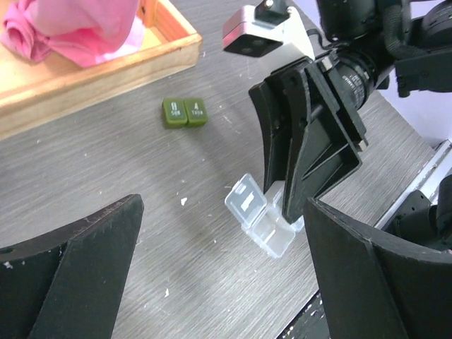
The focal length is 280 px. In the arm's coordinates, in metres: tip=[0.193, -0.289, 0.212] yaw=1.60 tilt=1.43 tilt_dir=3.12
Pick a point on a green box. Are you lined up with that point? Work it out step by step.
Green box: at (195, 107)
Spot straight below the gripper: (167, 269)
Error right in the image ≈ 0.010 m
Error up in the image ≈ 0.211 m
Image right, in the arm's axes = (cos(yaw), sin(yaw)) = (cos(1.60), sin(1.60)) = (-0.029, 1.000)
Image up, in the arm's axes = (-sin(yaw), cos(yaw)) = (-1.000, -0.029)
Move = error right × image right + error up × image up = 0.010 × (-0.029, 1.000) + 0.211 × (-1.000, -0.029) = (-0.211, 0.004) m
New position = tip + move = (0.193, -0.289) + (-0.211, 0.004) = (-0.018, -0.285) m
Length of the move = √((-0.211)² + 0.004²) = 0.211 m
Lined up (within 0.02 m)? 0.211 ≥ 0.02, so no
